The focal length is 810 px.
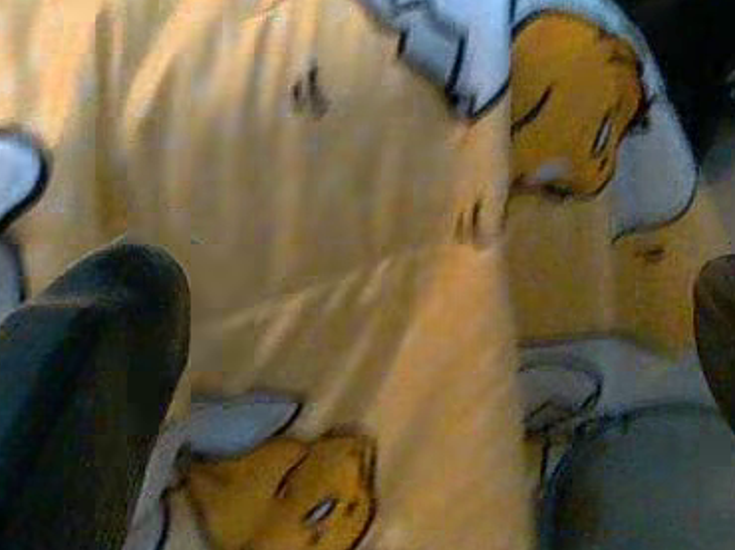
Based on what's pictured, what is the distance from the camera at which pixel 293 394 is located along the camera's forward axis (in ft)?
1.600

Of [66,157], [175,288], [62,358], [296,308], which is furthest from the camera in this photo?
[296,308]

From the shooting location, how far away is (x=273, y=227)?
1.377 ft

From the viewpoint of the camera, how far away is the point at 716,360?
0.327 feet

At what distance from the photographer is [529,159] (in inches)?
17.70

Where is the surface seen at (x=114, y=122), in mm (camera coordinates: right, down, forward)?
(-117, -71, 369)

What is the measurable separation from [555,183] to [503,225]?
0.152 ft

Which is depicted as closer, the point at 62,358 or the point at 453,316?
the point at 62,358

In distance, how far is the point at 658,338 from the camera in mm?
595

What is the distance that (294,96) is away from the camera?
39.5 cm

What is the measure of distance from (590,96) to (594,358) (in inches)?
8.62

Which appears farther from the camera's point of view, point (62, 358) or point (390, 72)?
point (390, 72)

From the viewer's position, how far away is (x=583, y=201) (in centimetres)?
48.5

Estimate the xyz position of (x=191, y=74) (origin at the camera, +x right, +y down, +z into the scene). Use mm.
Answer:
(-84, -96, 380)

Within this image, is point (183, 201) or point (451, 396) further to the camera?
point (451, 396)

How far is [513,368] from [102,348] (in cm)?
41.6

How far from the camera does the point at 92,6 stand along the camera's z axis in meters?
0.380

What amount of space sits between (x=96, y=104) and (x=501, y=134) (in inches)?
8.10

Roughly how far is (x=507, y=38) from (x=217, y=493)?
0.322 m

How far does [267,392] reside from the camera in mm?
479

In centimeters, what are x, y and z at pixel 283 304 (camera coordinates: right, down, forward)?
(-4.6, 1.6, 44.9)

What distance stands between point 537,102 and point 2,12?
278 millimetres

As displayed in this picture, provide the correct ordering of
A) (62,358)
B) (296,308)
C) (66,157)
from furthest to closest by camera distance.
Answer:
(296,308) → (66,157) → (62,358)
